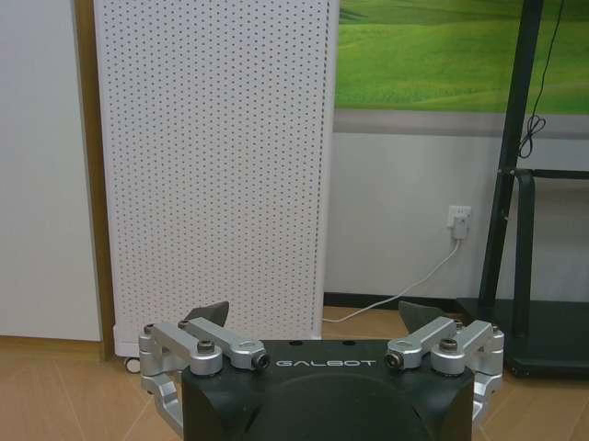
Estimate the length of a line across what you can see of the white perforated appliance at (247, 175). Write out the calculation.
True size ≈ 53.9 cm
Opposite edges: (106, 175), (328, 175)
Size in the image = 328 − 106 = 222 px
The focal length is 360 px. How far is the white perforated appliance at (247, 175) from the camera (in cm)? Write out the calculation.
Depth = focal length × true size ÷ size in the image = 360 × 53.9 ÷ 222 = 87.4 cm
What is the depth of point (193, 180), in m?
0.865
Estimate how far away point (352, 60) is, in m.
1.265
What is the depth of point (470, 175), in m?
1.322
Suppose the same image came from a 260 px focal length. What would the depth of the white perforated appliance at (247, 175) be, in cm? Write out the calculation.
Depth = focal length × true size ÷ size in the image = 260 × 53.9 ÷ 222 = 63.1 cm
